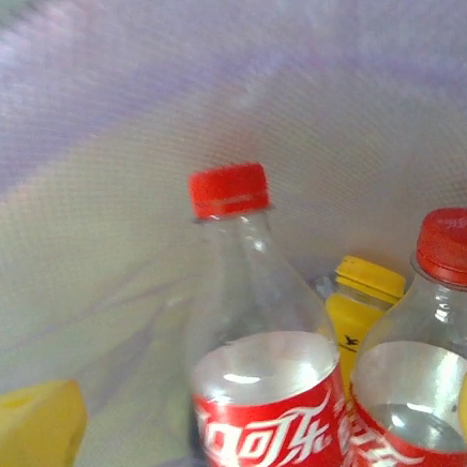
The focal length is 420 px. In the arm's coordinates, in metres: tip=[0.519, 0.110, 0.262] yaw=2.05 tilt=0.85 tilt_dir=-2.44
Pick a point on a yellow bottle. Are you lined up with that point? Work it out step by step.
Yellow bottle: pixel (368, 289)
Spot straight below the gripper: (314, 397)
Error right in the picture ≈ 0.022 m
Error up in the picture ≈ 0.061 m
Picture right, in the arm's axes = (cos(yaw), sin(yaw)) = (cos(2.05), sin(2.05)) = (-0.461, 0.887)
Picture up, in the arm's axes = (-sin(yaw), cos(yaw)) = (-0.887, -0.461)
Move = error right * picture right + error up * picture up = 0.022 * (-0.461, 0.887) + 0.061 * (-0.887, -0.461) = (-0.064, -0.009) m
New position = tip + move = (0.519, 0.110) + (-0.064, -0.009) = (0.455, 0.101) m
Length of the move = sqrt((-0.064)^2 + (-0.009)^2) = 0.065 m
Lined up (within 0.02 m)? 0.065 >= 0.02, so no
